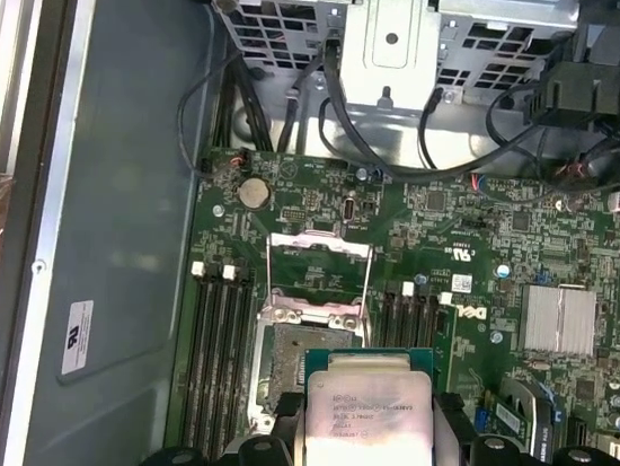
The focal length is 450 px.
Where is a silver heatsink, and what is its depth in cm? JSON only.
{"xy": [560, 315], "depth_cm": 28.7}
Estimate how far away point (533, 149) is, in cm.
30.5
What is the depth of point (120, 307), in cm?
22.4
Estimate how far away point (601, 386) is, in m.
0.291
